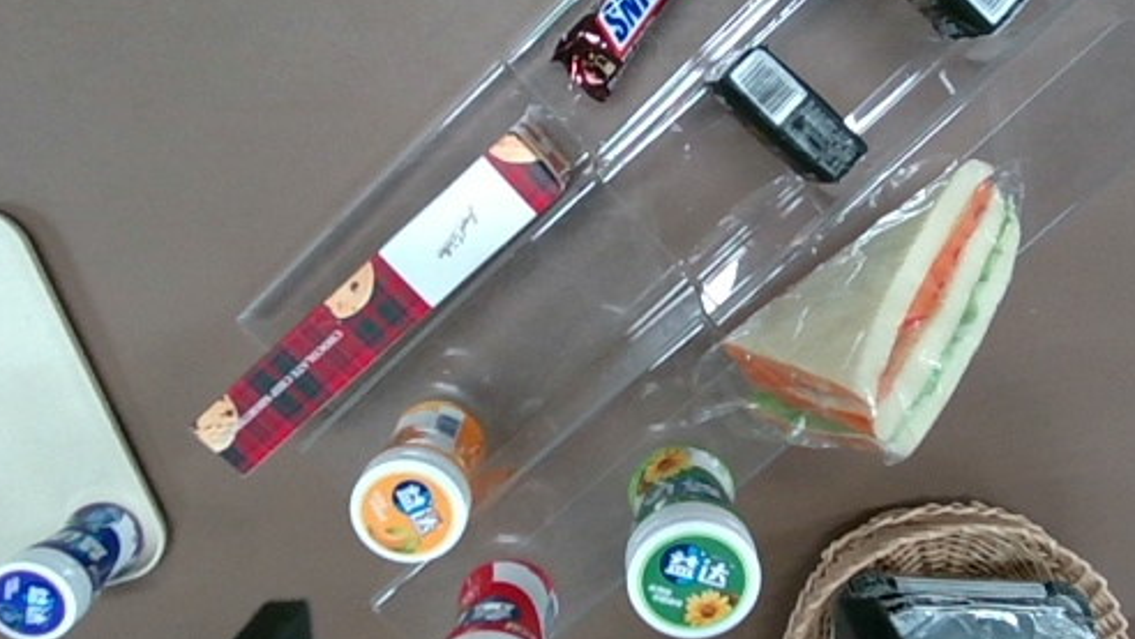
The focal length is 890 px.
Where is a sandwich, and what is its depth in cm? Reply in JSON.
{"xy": [854, 358], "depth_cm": 31.8}
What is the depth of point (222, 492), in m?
0.600
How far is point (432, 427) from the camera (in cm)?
46.0
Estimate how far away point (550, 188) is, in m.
0.442
